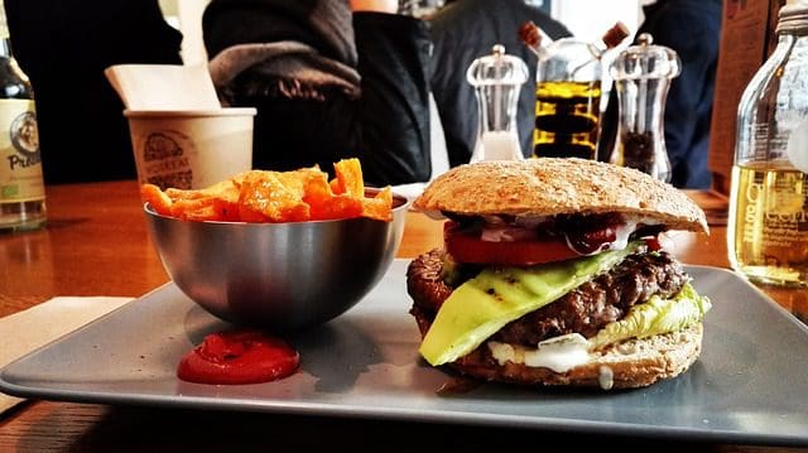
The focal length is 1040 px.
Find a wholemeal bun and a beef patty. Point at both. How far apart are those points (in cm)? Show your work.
Wholemeal bun: pixel (559, 191), depth ≈ 40.5 cm
Beef patty: pixel (566, 309), depth ≈ 41.3 cm
Offset across the image ≈ 4.7 cm
Depth offset = 41.3 - 40.5 = 0.8 cm
Straight-line distance = √(offset across the image² + depth offset²) = √(4.7² + 0.8²) = 4.8 cm
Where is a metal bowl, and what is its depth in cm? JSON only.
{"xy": [278, 265], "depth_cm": 43.5}
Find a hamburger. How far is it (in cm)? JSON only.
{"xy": [556, 276], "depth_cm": 41.7}
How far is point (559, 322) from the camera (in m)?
0.411
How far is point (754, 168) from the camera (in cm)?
55.8
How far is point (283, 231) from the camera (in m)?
0.430
